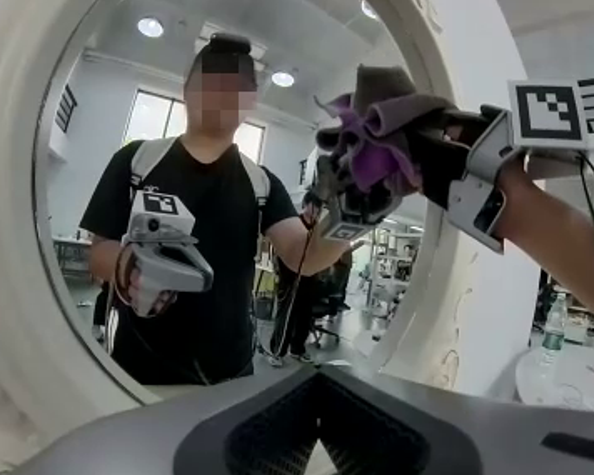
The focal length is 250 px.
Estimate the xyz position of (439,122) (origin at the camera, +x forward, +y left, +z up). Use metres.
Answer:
(0.213, -0.138, 0.115)

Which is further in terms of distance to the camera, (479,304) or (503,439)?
(479,304)

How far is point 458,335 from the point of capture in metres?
0.360

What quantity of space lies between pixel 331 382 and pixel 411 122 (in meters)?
0.241

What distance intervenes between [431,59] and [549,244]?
12.39 inches

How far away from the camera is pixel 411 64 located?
333 mm

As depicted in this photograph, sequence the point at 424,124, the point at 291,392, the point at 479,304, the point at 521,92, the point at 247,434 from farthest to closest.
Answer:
the point at 479,304 → the point at 424,124 → the point at 521,92 → the point at 291,392 → the point at 247,434

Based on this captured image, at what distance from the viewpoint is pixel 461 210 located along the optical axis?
202mm

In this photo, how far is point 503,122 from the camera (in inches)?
6.36

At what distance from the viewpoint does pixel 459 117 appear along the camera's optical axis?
198mm

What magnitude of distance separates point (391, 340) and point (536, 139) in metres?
0.292

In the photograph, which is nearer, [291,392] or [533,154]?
[291,392]

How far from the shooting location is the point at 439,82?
31.7 cm

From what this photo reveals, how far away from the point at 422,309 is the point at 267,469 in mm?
315

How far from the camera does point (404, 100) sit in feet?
0.665

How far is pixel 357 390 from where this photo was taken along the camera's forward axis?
79mm

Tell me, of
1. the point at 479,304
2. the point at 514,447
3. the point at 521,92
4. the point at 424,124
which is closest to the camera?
the point at 514,447

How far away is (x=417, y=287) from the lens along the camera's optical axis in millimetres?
339

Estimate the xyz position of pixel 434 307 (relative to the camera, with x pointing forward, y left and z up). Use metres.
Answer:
(0.311, -0.190, -0.097)

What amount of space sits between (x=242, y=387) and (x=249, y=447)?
0.025 meters

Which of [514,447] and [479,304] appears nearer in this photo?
[514,447]

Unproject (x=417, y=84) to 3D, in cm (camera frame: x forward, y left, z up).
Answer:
(34.4, -19.0, 25.0)

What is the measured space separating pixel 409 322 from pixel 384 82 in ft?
0.993
